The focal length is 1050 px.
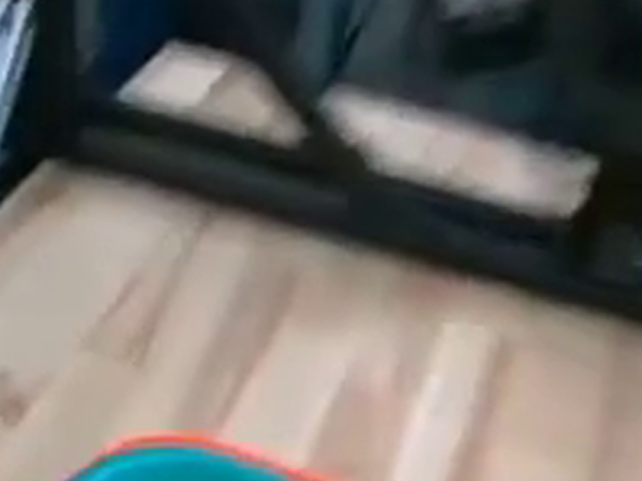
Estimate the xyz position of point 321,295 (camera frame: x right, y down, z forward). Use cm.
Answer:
(0.1, 3.3, 62.4)

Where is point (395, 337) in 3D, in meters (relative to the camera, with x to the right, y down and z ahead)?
(0.043, 0.056, 0.601)

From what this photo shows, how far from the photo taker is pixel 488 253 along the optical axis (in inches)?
25.69

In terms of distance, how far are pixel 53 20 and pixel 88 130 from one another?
3.16 inches

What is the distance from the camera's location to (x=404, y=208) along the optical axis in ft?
2.17

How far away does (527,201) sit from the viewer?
28.28 inches

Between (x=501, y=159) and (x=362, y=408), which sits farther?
(x=501, y=159)

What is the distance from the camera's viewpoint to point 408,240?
26.01 inches

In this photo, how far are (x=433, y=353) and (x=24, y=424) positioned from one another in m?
0.22

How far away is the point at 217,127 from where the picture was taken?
72.7 cm

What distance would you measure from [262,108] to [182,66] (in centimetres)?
8.0

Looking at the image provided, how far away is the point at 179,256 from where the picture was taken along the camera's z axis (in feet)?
2.09

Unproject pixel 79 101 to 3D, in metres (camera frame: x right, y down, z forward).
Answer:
(-0.149, -0.084, 0.687)

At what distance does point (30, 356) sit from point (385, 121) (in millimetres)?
335

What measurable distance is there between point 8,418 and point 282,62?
9.88 inches

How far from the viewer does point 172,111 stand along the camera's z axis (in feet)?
2.41

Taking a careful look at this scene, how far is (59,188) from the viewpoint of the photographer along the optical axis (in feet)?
2.22

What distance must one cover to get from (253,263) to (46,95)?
0.541 ft

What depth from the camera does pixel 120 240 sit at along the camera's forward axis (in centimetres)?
64.4
